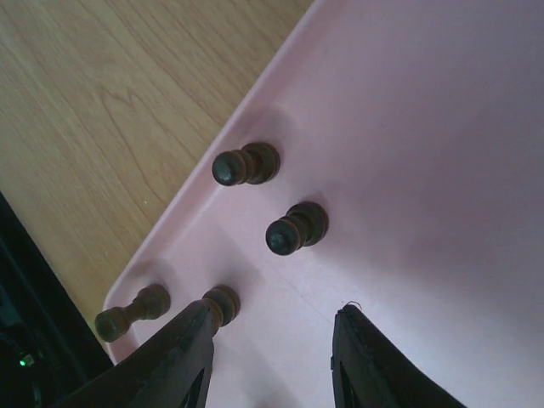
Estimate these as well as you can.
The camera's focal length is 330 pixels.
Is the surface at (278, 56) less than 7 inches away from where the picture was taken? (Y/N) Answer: Y.
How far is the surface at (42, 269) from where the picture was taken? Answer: The depth at the surface at (42, 269) is 9 inches.
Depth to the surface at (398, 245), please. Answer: From the viewpoint of this photo, the surface at (398, 245) is 4 inches away.
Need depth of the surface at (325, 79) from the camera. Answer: The z-distance from the camera to the surface at (325, 79) is 4 inches.
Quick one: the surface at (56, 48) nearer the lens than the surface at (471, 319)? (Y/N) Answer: N.
